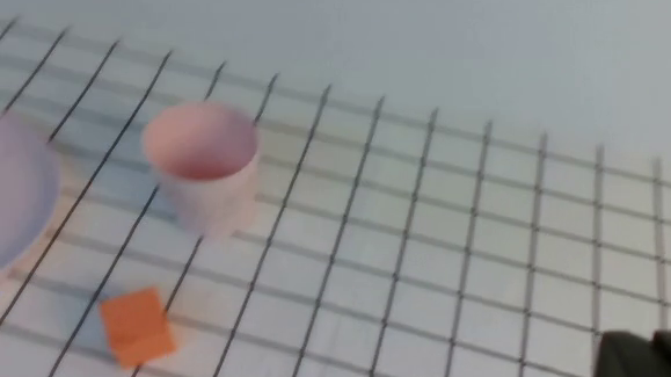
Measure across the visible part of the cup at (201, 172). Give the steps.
True size ≈ 9.9 cm
Edge pixels: (201, 102), (201, 234)
Apparent size = 234 - 102 = 132 px
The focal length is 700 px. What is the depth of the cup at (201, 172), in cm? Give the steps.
Depth = focal length * true size / apparent size = 700 * 9.9 / 132 = 52.5 cm
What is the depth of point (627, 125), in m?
0.604
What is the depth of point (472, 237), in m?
0.555
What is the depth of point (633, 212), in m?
0.583
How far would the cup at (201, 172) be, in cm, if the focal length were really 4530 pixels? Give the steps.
Depth = focal length * true size / apparent size = 4530 * 9.9 / 132 = 339.8 cm
